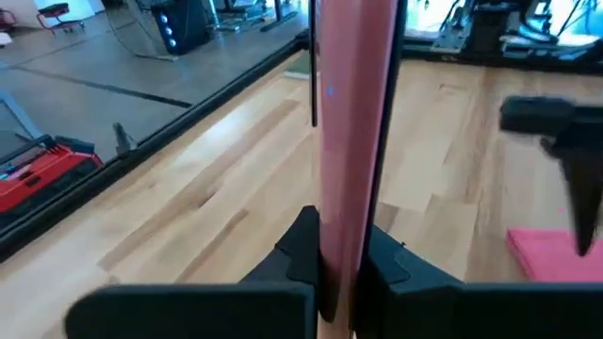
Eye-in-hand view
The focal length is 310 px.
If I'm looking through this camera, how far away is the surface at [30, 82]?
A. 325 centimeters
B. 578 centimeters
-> A. 325 centimeters
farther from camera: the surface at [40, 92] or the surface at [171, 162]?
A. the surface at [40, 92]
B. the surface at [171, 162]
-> A. the surface at [40, 92]
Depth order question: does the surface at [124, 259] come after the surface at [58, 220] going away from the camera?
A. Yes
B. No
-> B. No
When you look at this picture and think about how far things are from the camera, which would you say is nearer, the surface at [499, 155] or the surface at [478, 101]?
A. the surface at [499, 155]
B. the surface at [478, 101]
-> A. the surface at [499, 155]
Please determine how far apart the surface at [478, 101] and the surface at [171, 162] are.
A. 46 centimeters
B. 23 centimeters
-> A. 46 centimeters
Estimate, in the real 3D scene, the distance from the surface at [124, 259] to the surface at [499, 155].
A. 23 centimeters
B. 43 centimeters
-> B. 43 centimeters
